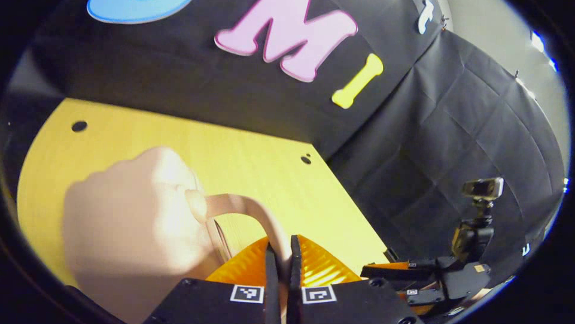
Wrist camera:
The point at <389, 183> is at a depth of 97.2 cm.
The point at <396, 61> sits 56.5 cm from the camera.
The actual distance between the point at <407, 251> and the point at <396, 61> is close to 113.5 cm.
Looking through the camera, the point at <407, 251> is about 86.8 cm away.
In this photo, of the point at <192, 23> and the point at <309, 231>, the more distant one is the point at <309, 231>.
